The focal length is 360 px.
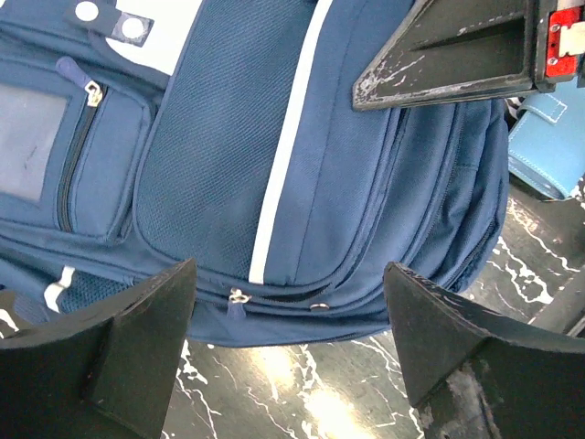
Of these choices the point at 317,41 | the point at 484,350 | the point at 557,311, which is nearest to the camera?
the point at 484,350

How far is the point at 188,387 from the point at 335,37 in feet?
1.06

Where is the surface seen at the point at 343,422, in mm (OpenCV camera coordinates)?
(46, 186, 329)

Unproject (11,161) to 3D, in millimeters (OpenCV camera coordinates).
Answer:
(-210, -46, 262)

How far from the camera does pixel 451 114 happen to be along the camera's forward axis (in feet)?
0.75

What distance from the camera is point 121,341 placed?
84 mm

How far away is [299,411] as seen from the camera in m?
0.33

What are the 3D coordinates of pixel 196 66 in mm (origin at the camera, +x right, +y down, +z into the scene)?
(-65, -105, 237)

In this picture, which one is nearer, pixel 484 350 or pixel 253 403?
pixel 484 350

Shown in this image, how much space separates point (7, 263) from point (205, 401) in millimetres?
209

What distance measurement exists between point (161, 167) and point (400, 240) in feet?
0.54

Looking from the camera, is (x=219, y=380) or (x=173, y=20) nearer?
(x=173, y=20)

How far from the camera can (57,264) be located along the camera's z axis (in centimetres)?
29.4

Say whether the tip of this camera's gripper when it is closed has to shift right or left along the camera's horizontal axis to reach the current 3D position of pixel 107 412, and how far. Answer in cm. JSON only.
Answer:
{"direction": "left", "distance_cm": 4.0}

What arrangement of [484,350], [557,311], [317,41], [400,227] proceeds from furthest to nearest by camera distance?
[557,311] > [400,227] > [317,41] > [484,350]

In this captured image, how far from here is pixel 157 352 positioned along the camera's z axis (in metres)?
0.11

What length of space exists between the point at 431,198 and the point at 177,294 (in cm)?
17.1

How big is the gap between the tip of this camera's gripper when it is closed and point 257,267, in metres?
0.07

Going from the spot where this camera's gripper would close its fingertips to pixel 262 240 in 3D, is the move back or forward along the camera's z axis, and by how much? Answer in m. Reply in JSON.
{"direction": "forward", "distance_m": 0.061}

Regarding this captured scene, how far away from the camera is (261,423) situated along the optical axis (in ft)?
1.09

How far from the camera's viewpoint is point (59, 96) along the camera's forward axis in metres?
0.26

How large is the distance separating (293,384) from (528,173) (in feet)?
0.95

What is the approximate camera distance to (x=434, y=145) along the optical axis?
0.744ft

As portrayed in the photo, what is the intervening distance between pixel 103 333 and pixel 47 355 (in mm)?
18

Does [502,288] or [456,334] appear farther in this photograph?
[502,288]

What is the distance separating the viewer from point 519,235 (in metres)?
0.33

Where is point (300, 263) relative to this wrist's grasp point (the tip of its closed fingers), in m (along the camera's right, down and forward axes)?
(0.006, 0.006, 0.070)
